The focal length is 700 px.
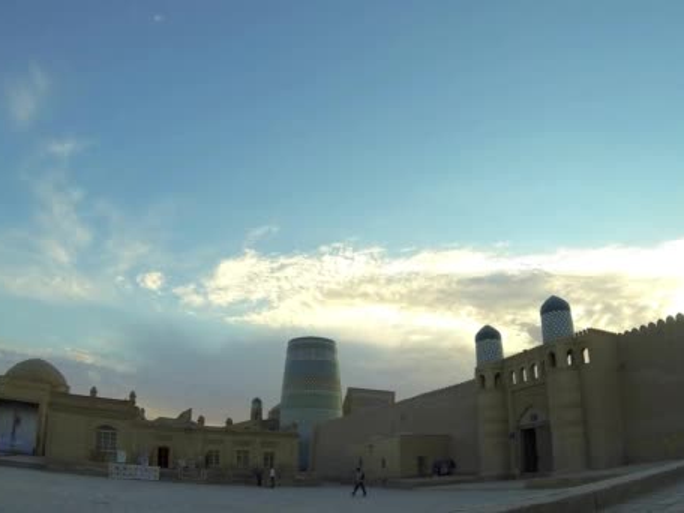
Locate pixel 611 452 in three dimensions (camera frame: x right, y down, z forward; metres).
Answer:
(9.25, 6.74, 24.36)

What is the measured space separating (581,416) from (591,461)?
1550 millimetres

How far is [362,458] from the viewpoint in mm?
40319

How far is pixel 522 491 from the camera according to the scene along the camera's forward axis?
1964 centimetres

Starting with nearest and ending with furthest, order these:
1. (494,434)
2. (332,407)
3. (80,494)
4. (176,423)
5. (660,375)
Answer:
1. (80,494)
2. (660,375)
3. (494,434)
4. (176,423)
5. (332,407)

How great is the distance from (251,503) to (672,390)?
14087 millimetres

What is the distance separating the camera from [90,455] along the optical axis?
33910mm

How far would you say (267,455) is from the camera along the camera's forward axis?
136 ft

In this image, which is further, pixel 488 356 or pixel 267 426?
pixel 267 426

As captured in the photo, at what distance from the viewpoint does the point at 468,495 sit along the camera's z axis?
20.5 m

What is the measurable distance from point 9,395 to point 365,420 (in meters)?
21.7

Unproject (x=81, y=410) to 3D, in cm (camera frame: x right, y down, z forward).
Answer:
(-1303, 770, 3448)

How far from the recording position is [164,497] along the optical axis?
1852 centimetres

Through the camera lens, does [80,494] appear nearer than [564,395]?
Yes

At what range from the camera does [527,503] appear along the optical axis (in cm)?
587

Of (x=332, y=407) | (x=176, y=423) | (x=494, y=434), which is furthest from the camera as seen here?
(x=332, y=407)

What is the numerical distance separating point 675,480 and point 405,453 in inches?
1009

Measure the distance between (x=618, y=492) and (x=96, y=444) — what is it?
3168cm

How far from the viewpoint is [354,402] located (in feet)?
182

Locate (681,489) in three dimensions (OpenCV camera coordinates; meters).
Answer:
(4.05, 2.79, 8.49)

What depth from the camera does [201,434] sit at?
38985mm

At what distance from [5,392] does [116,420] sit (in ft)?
18.4
